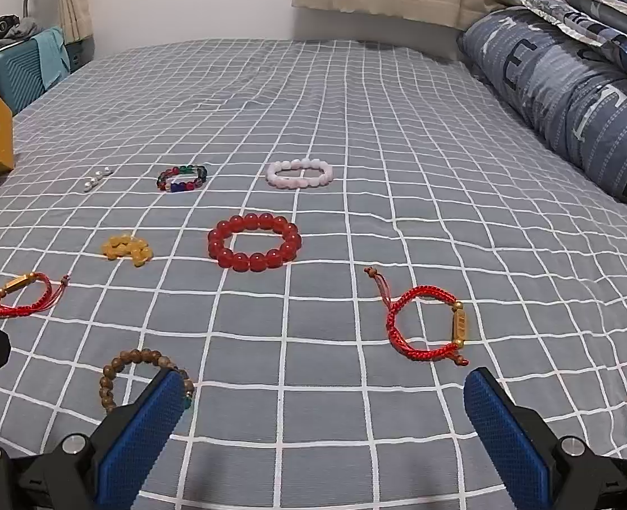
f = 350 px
Operator: Checking: how far is the point at <214, 148> from my camera right now?
Robot: 18.1 inches
Operator: Depth order question: does the point at <238, 497> come after the point at <360, 324> going away from the camera? Return a boolean.
Robot: False
Operator: Say which is more distant from the camera: the point at <58, 232> or the point at <108, 47>.
Robot: The point at <108, 47>
